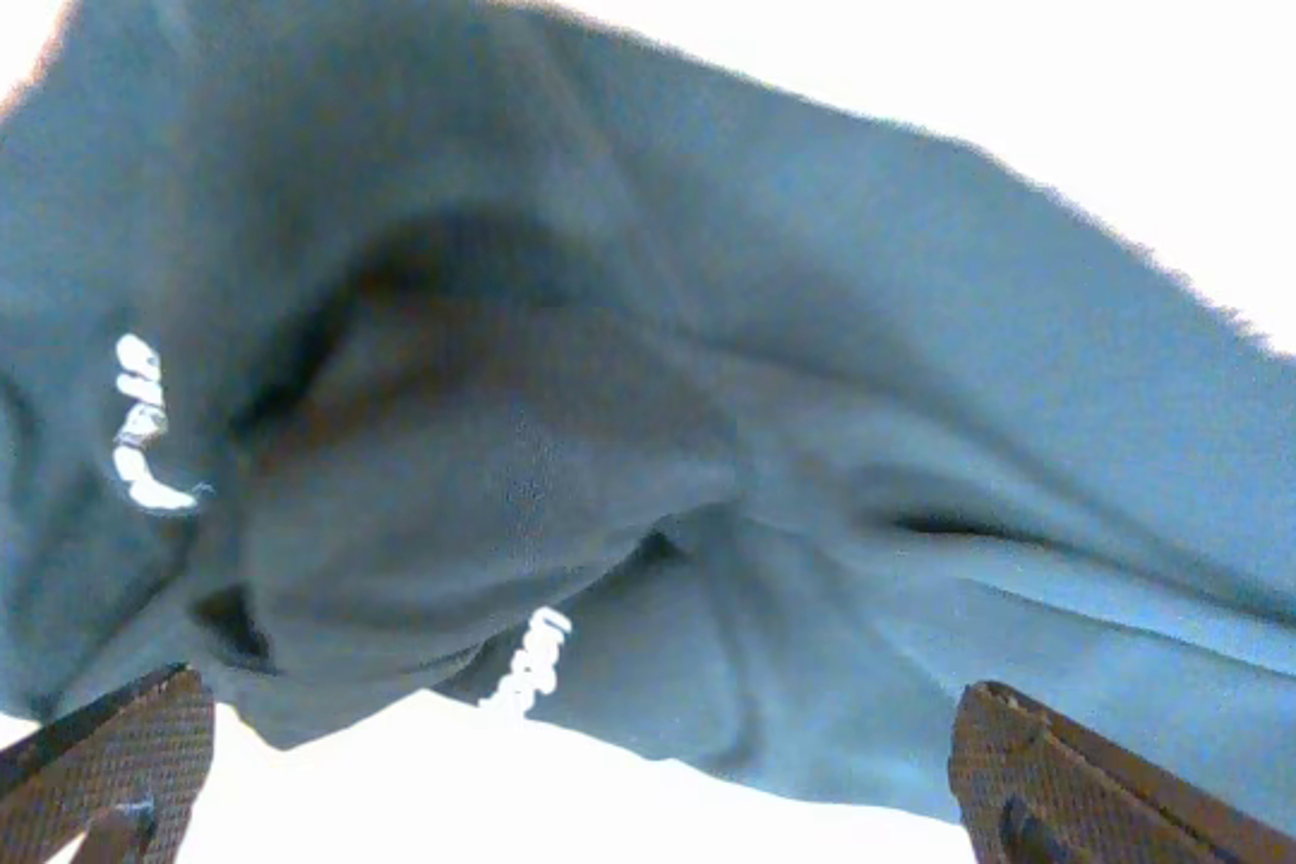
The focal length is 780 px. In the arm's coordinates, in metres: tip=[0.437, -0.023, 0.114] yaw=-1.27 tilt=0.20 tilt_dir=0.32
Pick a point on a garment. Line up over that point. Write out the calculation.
Garment: at (656, 358)
Spot straight below the gripper: (584, 481)
Gap right in the picture ≈ 0.017 m
Gap up in the picture ≈ 0.025 m
Picture right, in the arm's axes = (cos(yaw), sin(yaw)) = (cos(-1.27), sin(-1.27)) = (0.296, -0.955)
Picture up, in the arm's axes = (-sin(yaw), cos(yaw)) = (0.955, 0.296)
Move = gap right × picture right + gap up × picture up = 0.017 × (0.296, -0.955) + 0.025 × (0.955, 0.296) = (0.029, -0.009) m
New position = tip + move = (0.437, -0.023) + (0.029, -0.009) = (0.466, -0.032) m
Length of the move = √(0.029² + (-0.009)²) = 0.030 m
Lined up before the move (within 0.02 m)? 0.030 ≥ 0.02, so no
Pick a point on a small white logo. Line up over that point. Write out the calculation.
Small white logo: at (531, 668)
Spot straight below the gripper: (584, 481)
Gap right in the picture ≈ -0.015 m
Gap up in the picture ≈ -0.065 m
Picture right, in the arm's axes = (cos(yaw), sin(yaw)) = (cos(-1.27), sin(-1.27)) = (0.296, -0.955)
Picture up, in the arm's axes = (-sin(yaw), cos(yaw)) = (0.955, 0.296)
Move = gap right × picture right + gap up × picture up = -0.015 × (0.296, -0.955) + (-0.065) × (0.955, 0.296) = (-0.067, -0.005) m
New position = tip + move = (0.437, -0.023) + (-0.067, -0.005) = (0.370, -0.028) m
Length of the move = √((-0.067)² + (-0.005)²) = 0.067 m
Lined up before the move (within 0.02 m)? 0.067 ≥ 0.02, so no
